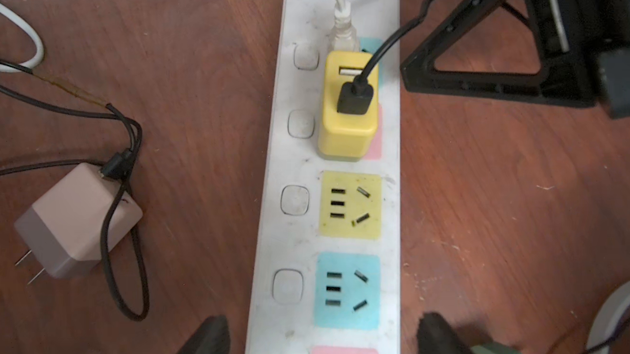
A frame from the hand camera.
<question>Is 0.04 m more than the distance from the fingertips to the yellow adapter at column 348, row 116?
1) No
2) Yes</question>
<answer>1)</answer>
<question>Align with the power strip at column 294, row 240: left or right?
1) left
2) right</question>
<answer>1)</answer>
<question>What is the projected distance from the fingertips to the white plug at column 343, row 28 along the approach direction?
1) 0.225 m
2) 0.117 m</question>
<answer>2)</answer>
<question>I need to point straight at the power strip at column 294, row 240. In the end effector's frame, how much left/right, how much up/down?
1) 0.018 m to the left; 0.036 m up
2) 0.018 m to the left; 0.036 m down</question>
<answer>2)</answer>
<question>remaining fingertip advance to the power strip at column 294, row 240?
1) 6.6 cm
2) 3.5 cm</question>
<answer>1)</answer>
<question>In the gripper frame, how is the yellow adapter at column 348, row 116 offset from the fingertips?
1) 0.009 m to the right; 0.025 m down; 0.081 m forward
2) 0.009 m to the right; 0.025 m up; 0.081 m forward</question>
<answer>2)</answer>
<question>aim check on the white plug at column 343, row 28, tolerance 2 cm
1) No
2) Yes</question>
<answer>1)</answer>
